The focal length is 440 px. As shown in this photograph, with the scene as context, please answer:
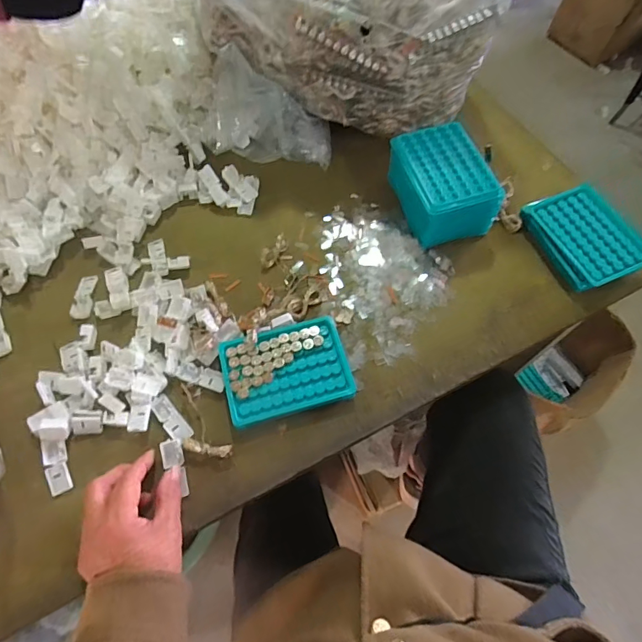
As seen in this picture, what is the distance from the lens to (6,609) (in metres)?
0.378

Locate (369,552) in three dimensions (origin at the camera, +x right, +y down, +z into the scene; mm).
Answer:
(47, 224, 423)

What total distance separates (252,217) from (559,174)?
1.405 feet

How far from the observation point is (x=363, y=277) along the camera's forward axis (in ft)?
1.747

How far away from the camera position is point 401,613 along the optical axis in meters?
0.368

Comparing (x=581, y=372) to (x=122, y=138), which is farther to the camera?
(x=581, y=372)

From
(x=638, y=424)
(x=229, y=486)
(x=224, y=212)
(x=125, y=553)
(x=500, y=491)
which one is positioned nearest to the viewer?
(x=125, y=553)

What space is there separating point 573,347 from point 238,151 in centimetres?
96.2

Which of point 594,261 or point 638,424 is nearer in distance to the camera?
point 594,261

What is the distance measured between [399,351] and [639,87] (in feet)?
5.211

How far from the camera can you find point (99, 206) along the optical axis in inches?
21.93

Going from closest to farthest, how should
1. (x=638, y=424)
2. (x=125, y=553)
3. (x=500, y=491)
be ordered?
1. (x=125, y=553)
2. (x=500, y=491)
3. (x=638, y=424)

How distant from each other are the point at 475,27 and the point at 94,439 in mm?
610

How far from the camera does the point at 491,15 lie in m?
0.485

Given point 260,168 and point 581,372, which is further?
point 581,372

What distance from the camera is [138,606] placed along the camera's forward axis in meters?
0.335

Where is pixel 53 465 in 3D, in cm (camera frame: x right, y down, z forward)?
(-26.1, 14.1, 42.9)

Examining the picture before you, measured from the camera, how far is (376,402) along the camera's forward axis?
1.533ft

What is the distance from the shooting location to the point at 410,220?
563 mm

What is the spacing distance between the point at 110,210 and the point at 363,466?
22.47 inches

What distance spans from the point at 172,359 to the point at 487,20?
20.19 inches

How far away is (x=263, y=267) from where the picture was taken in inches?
21.04

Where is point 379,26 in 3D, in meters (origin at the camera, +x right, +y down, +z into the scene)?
(0.067, -0.340, 0.506)
